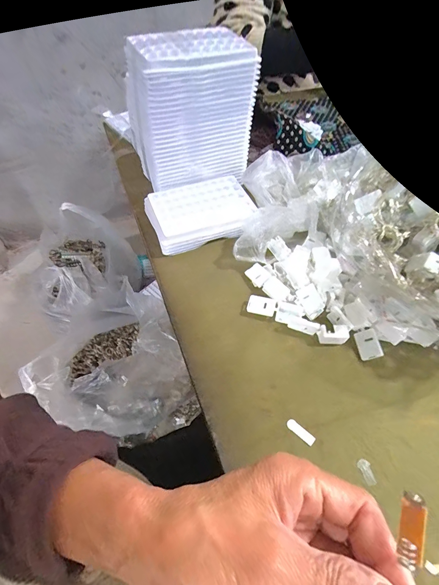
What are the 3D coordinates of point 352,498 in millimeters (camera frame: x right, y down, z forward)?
(68, 105, 149)

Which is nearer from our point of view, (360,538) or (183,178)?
(360,538)

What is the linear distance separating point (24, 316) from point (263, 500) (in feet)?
4.148

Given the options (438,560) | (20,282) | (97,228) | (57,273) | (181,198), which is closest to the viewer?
(438,560)

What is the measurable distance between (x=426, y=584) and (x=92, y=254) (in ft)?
3.624

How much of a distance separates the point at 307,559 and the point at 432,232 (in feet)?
0.842

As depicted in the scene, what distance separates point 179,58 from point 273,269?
0.742 feet

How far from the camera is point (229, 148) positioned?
14.75 inches

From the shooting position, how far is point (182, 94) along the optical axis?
11.89 inches

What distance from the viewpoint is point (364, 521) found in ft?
0.469

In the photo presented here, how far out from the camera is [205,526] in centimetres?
13.6

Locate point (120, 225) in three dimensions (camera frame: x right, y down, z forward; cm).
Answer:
(-46.0, -31.2, 135.8)

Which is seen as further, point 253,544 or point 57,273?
point 57,273

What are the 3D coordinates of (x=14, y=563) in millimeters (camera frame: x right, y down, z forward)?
(-163, 215, 232)

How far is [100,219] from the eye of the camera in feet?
3.173

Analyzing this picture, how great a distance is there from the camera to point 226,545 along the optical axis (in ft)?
0.427

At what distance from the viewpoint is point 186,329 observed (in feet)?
0.960

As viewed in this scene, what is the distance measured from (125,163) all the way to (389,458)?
1.688 ft

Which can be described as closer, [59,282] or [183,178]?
[183,178]

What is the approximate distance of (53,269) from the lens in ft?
2.635

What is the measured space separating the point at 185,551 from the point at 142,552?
0.026 m

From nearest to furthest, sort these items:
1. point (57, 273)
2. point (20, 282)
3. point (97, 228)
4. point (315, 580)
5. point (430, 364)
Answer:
point (315, 580) < point (430, 364) < point (57, 273) < point (97, 228) < point (20, 282)

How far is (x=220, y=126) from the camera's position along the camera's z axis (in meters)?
0.351
